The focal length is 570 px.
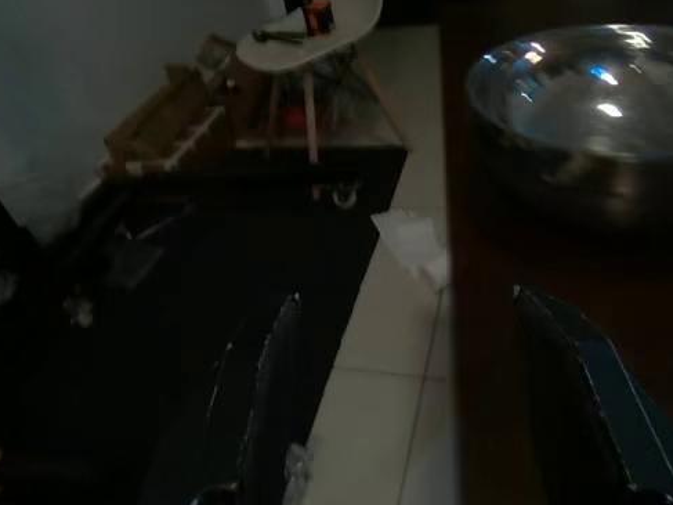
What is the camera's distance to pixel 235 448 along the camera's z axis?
0.07 meters

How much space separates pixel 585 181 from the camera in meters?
0.25

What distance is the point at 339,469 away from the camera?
37.99 inches

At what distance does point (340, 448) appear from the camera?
99.4 cm

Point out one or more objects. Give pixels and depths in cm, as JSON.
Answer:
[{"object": "steel bowl", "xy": [634, 116], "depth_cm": 32.5}]

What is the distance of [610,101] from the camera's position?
336 mm

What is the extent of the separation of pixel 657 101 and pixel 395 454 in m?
0.78

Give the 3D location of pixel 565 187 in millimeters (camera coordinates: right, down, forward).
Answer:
(107, -30, 260)

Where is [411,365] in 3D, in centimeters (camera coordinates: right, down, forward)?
(14.5, 21.8, 109.9)

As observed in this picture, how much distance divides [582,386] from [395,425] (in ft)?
3.21

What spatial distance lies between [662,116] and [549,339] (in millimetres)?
290

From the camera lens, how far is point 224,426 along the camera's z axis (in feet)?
0.24

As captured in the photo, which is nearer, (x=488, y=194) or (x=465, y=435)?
(x=465, y=435)

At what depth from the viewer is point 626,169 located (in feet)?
0.78

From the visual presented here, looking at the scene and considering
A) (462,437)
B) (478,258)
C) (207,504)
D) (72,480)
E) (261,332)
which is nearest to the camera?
(207,504)

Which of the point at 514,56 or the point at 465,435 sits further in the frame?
the point at 514,56

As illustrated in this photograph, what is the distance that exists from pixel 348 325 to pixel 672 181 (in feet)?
3.27

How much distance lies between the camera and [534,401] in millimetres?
96
